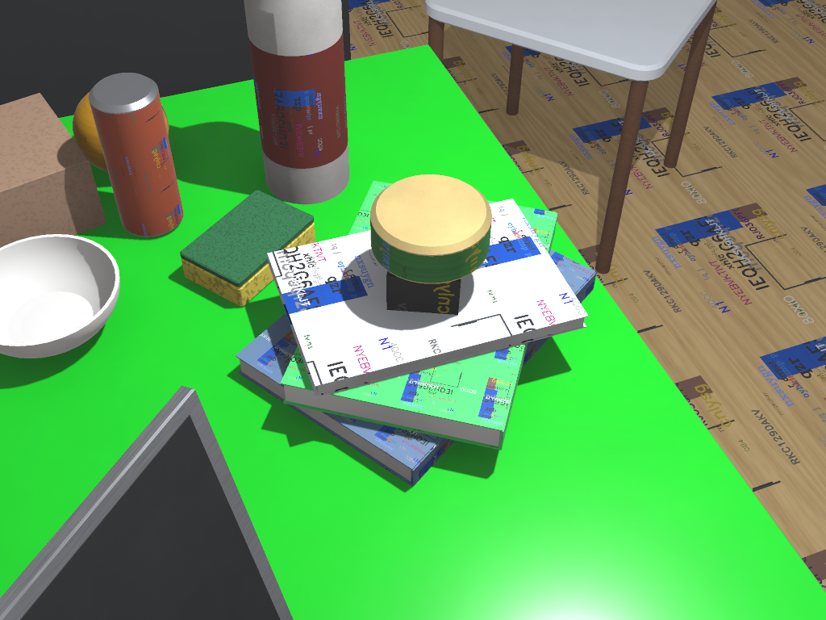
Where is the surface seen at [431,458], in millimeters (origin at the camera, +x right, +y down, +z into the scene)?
(12, 101, 687)

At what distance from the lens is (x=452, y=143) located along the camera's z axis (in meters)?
0.952

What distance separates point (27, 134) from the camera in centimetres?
84.2

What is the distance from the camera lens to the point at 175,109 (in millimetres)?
987

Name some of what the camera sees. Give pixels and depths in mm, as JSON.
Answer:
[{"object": "bowl", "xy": [54, 294], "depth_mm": 802}, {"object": "sponge", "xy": [245, 246], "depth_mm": 807}]

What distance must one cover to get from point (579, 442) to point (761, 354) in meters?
1.193

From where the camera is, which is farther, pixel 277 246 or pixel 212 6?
pixel 212 6

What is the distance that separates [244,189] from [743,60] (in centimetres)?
190.0

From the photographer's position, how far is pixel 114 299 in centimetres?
75.1

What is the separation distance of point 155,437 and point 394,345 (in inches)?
10.86

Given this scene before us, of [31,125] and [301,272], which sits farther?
[31,125]

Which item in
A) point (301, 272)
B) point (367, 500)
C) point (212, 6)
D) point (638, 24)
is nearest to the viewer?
point (367, 500)

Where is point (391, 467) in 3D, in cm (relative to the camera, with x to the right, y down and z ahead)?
(-1.5, 10.8, 69.1)

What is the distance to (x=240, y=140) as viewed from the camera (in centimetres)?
95.3

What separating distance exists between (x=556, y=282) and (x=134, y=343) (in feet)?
1.068

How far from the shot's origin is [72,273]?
80.5cm

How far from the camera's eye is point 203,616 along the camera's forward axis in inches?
19.96

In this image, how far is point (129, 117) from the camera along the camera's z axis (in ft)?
2.509
